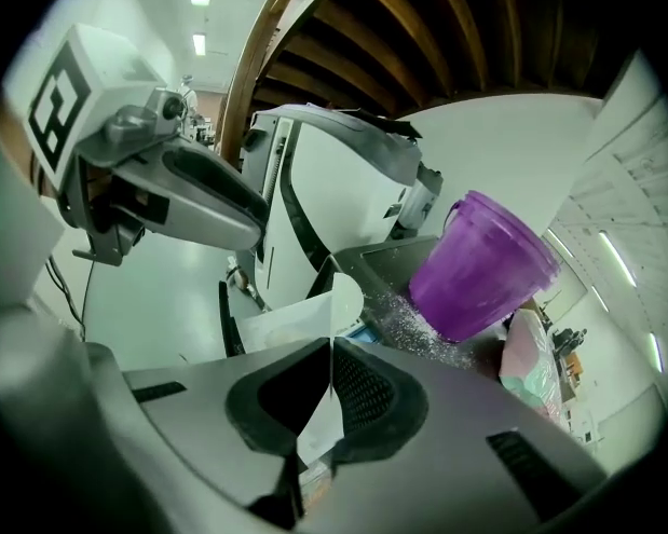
Going by depth from the camera, is point (300, 275) the nearer one relative to point (437, 164)? True or false?
true
how far is point (260, 131) from point (233, 264) in real life
Tell me briefly.
35.4 inches or so.
Judging from the image, how far is point (248, 139) from point (300, 275)? Tell me briefly.
About 22.0 inches.
Give the depth of point (454, 331) relative to the camera. Tell me briefly.
Roughly 7.5 inches.
Taking depth into account, what's the distance between point (437, 164) and point (454, 331)? Tell me briefly.
Straight line: 61.2 inches.
Between point (233, 264) and point (260, 131), what's closest to the camera? Answer in a sentence.
Point (260, 131) is in front.
Say the depth of point (349, 262). Tell me briefly.
About 9.5 inches from the camera.
